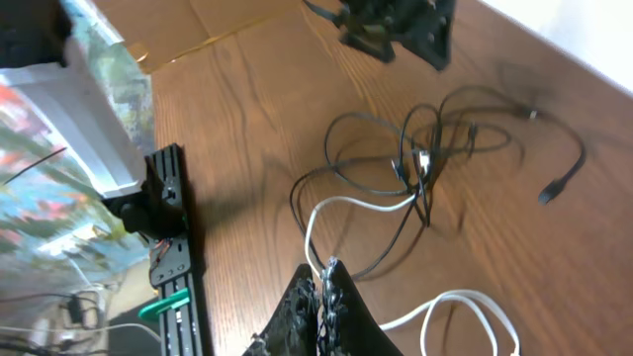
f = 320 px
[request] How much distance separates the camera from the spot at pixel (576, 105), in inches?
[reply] around 20.0 in
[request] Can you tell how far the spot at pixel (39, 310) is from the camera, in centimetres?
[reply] around 150.4 cm
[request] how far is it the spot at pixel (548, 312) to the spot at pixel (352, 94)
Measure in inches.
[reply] around 18.6 in
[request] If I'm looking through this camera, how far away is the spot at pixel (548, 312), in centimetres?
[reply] around 37.2 cm
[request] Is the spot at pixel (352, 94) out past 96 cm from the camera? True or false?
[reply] false
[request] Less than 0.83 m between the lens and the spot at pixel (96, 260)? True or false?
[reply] false
